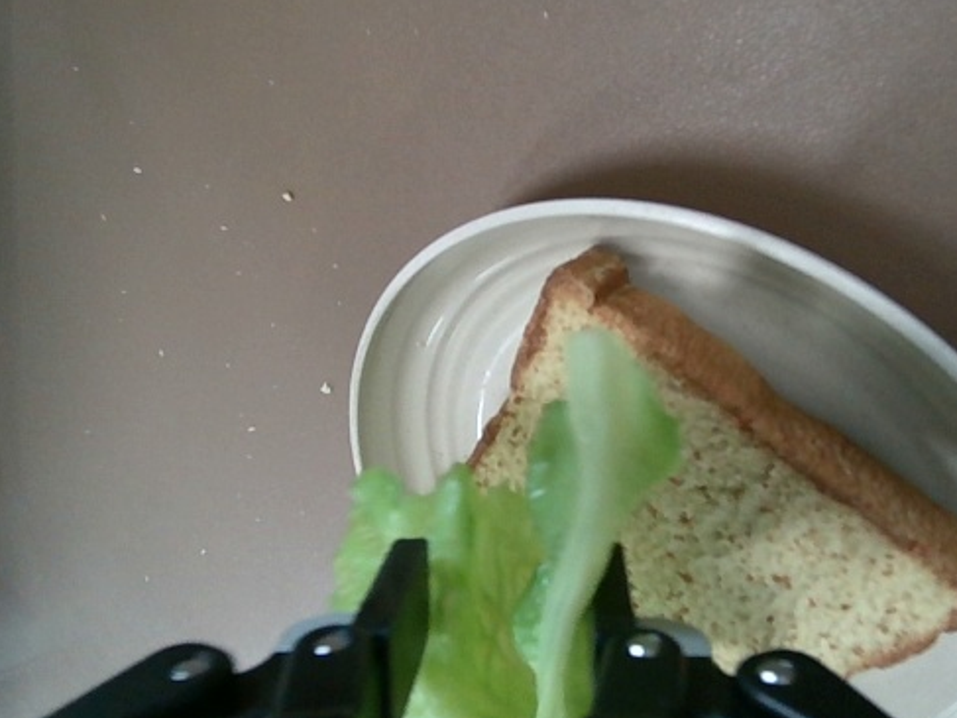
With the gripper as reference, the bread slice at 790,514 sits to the right.
